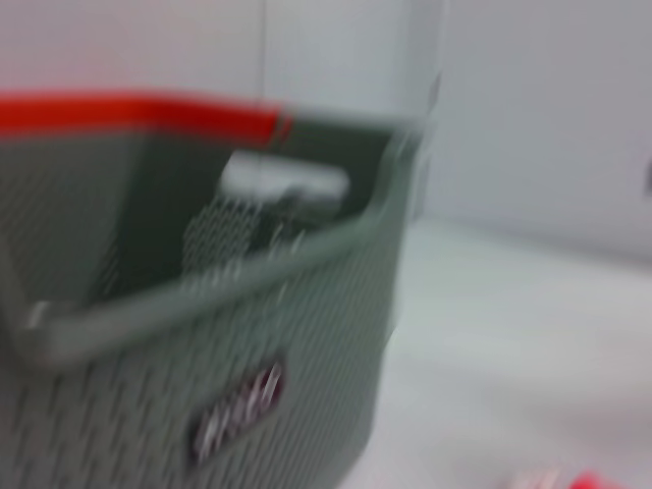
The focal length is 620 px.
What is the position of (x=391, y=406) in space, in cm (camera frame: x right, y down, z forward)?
(5.5, 12.0, 47.0)

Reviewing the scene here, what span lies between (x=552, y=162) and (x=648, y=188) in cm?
12.3

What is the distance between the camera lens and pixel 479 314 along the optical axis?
652mm

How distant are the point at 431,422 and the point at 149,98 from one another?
12.94 inches

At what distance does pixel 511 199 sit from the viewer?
0.899 meters

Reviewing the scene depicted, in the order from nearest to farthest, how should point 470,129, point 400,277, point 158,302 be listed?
point 158,302, point 400,277, point 470,129

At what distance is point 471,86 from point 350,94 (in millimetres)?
233

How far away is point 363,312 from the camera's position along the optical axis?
0.339m

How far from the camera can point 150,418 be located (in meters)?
0.212

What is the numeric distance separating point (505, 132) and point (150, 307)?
775mm

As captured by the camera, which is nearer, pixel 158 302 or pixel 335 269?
pixel 158 302

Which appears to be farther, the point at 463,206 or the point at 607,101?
the point at 463,206

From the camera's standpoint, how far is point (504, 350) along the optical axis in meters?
0.573

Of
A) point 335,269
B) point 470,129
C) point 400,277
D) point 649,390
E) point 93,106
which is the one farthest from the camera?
point 470,129

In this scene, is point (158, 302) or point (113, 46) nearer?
point (158, 302)

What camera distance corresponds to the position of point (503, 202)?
2.972 ft

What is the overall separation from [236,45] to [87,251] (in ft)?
0.787

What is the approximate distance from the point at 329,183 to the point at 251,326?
52.8 cm

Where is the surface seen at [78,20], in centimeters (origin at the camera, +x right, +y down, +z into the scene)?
(-17.2, -16.3, 44.7)

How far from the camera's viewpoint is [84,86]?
18.14 inches

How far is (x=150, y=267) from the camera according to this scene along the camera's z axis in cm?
50.1

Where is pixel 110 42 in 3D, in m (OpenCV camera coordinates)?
(-0.157, -0.155, 0.471)

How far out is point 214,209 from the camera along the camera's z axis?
480 millimetres
